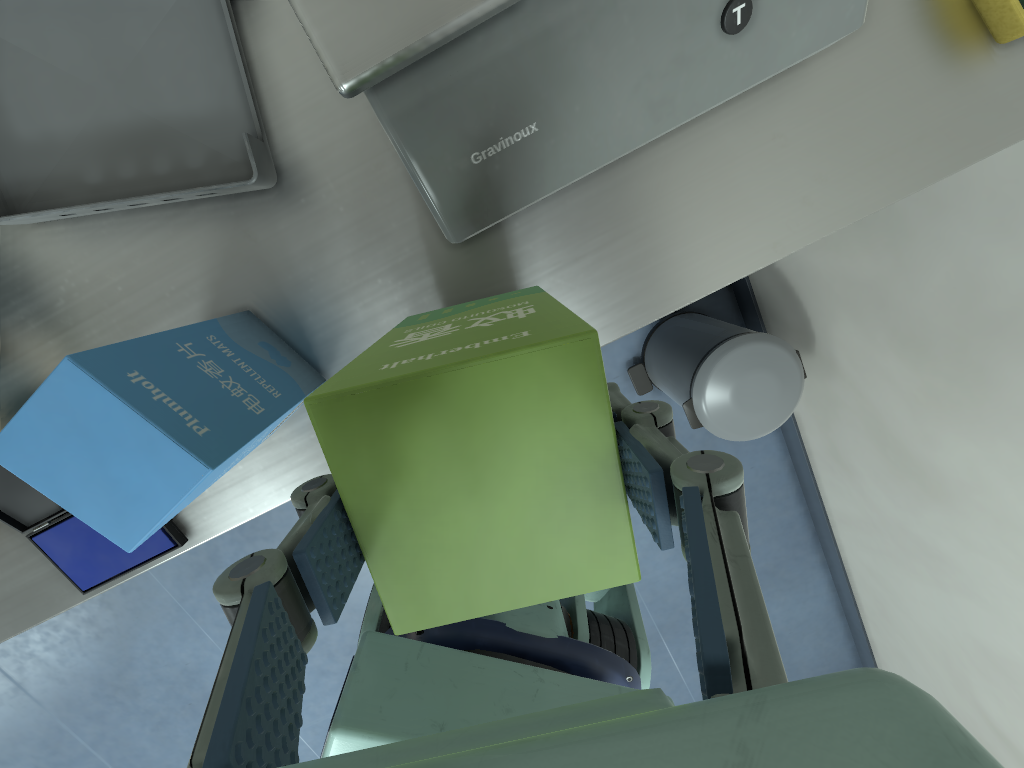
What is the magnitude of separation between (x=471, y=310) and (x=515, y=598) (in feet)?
0.450

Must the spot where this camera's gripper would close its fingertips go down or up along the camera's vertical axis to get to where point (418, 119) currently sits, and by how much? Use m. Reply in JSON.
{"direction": "up", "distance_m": 0.176}

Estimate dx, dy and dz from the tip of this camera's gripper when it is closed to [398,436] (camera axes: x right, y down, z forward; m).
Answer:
(-0.023, -0.012, -0.041)

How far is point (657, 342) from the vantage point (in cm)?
122.8

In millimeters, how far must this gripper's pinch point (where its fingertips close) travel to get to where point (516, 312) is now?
60

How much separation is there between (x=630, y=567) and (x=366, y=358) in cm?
11.5

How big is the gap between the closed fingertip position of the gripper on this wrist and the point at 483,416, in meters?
0.046

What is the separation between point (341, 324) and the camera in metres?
0.361

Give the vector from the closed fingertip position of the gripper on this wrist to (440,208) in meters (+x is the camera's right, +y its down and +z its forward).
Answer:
(-0.038, -0.141, 0.122)

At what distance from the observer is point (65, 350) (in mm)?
358

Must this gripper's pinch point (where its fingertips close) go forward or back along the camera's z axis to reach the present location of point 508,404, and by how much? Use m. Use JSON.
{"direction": "back", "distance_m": 0.043}

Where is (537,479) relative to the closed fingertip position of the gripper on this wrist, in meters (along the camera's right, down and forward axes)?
(0.016, 0.001, -0.035)

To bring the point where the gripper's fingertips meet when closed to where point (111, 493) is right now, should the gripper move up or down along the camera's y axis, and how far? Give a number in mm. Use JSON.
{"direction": "down", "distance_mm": 27}

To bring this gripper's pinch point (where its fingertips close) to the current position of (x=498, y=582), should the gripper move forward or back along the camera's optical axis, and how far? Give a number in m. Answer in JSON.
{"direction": "back", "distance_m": 0.026}

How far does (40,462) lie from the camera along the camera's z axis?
0.706 ft

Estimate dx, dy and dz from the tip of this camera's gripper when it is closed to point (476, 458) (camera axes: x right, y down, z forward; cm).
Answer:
(-0.2, -0.6, -3.8)

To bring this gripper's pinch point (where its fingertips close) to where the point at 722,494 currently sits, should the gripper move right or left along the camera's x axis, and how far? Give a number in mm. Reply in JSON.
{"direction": "right", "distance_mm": 55}

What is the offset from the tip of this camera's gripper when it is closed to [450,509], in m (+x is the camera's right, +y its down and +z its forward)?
(-0.010, 0.010, -0.034)

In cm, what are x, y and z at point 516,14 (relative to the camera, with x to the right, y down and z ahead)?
(0.2, -19.4, 23.5)

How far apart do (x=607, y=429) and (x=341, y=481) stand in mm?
78
